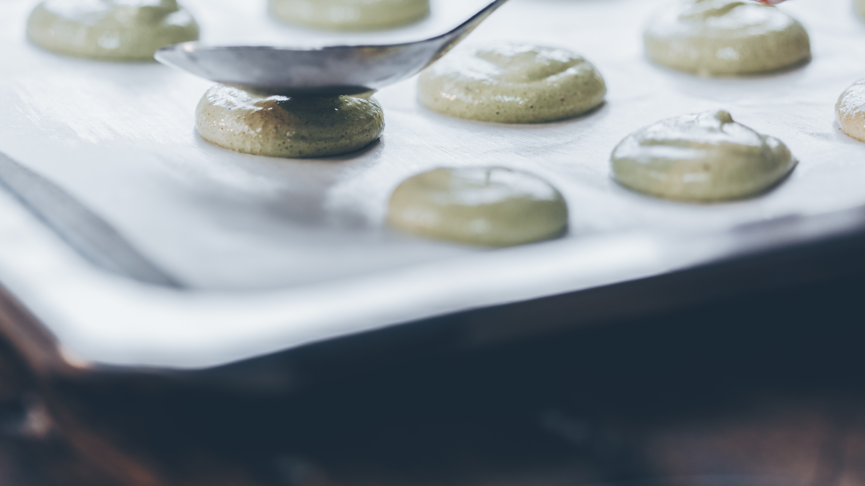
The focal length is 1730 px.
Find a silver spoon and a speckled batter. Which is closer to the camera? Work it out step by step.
Silver spoon: pixel (356, 57), depth ≈ 31.1 cm
Speckled batter: pixel (511, 84), depth ≈ 36.0 cm
Depths: 31.1 < 36.0
Closer: silver spoon
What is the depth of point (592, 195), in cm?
32.2
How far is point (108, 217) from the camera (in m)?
0.302
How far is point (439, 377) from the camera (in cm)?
25.6
